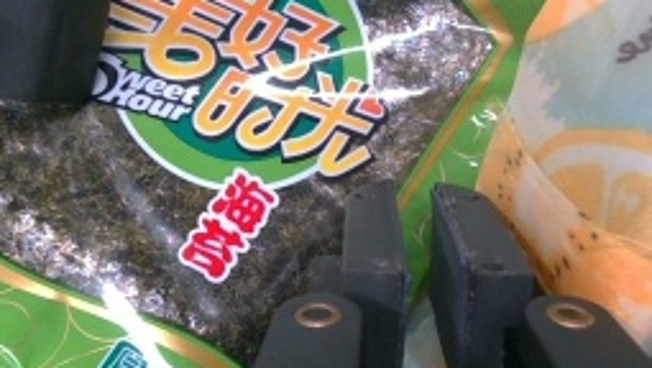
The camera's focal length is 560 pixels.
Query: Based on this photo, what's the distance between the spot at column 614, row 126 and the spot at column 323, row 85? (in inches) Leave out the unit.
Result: 2.4
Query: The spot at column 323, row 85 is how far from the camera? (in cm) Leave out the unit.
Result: 10.8
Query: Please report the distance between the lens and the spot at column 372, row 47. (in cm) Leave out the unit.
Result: 10.9
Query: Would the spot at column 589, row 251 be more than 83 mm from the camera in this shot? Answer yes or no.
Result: no
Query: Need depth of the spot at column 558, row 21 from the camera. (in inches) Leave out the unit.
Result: 2.7
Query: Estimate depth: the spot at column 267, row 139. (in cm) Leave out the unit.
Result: 10.7
